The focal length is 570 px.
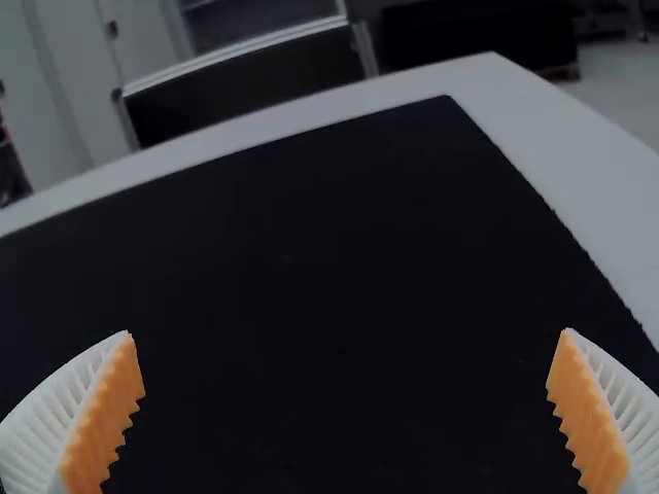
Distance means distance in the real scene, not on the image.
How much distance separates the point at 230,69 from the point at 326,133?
890mm

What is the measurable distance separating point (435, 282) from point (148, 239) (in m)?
0.388

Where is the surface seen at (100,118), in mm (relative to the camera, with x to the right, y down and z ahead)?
(-1650, -968, 3552)

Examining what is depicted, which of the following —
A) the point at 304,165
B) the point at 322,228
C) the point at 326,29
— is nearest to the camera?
the point at 322,228

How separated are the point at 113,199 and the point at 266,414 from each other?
607 millimetres

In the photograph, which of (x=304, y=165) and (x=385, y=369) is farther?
(x=304, y=165)

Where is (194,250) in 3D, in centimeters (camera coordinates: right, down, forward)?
(-15.7, -0.8, 61.3)

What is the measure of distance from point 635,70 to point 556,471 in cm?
372.7

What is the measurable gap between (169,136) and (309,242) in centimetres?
128.8

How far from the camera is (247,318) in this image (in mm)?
478

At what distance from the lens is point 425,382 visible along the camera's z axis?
36.2 centimetres

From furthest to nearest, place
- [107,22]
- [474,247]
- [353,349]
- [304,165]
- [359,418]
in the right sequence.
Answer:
[107,22] → [304,165] → [474,247] → [353,349] → [359,418]

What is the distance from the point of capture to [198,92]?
1614 mm

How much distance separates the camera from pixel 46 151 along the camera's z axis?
3.404m

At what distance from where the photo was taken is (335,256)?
1.724ft

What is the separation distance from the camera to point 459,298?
42.5 cm

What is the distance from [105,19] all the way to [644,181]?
3.582 meters

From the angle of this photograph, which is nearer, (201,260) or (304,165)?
(201,260)

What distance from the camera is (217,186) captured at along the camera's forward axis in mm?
763

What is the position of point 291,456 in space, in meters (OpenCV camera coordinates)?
(-0.028, 0.124, 0.336)

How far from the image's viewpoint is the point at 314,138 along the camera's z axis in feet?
2.700

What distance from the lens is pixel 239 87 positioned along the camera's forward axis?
5.302 feet
